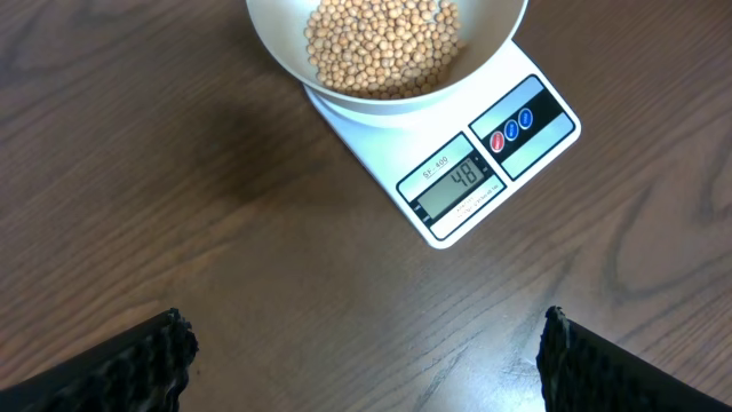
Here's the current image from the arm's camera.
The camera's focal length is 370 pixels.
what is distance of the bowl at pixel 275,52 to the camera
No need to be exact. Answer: Approx. 21 centimeters
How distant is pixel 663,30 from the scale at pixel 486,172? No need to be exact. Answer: Approx. 21 centimeters
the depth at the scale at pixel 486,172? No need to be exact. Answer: Approx. 29 centimeters
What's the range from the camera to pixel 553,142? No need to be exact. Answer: Approx. 29 centimeters
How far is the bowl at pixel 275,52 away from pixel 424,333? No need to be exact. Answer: Approx. 23 centimeters
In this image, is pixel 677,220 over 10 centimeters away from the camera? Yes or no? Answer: Yes
